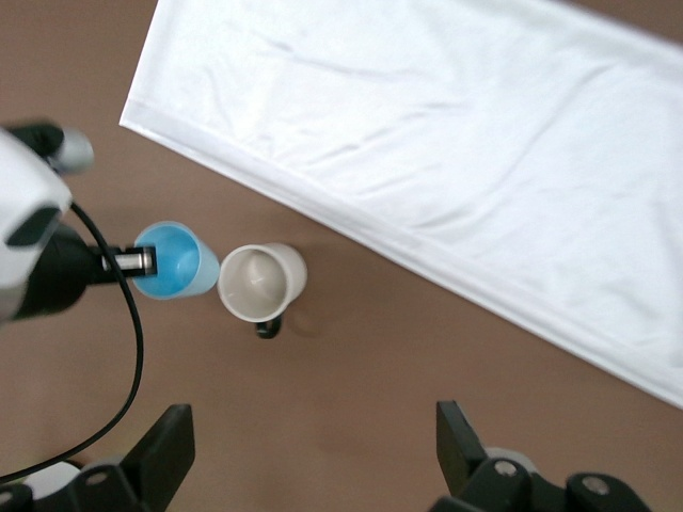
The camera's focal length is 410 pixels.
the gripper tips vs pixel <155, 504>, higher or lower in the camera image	higher
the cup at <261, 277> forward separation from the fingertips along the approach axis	15.3 in
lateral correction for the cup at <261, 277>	left
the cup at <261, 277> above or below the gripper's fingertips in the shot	above
